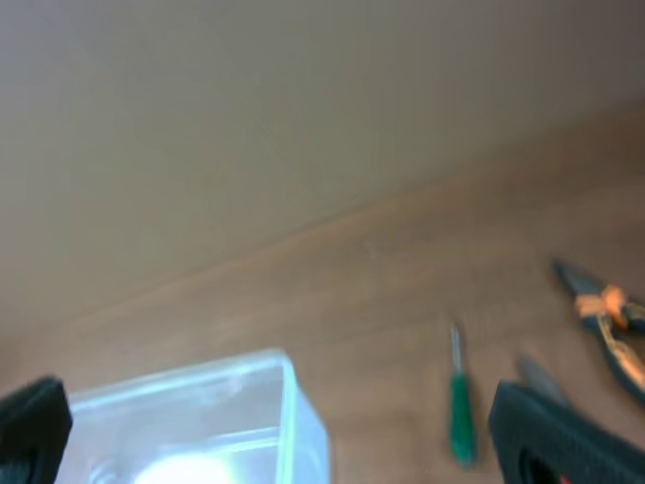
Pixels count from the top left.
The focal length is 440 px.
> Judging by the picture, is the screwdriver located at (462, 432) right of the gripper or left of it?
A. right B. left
A
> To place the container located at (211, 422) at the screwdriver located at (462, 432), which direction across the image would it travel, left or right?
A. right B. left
A
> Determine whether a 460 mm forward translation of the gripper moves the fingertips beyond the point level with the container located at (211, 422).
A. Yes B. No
A
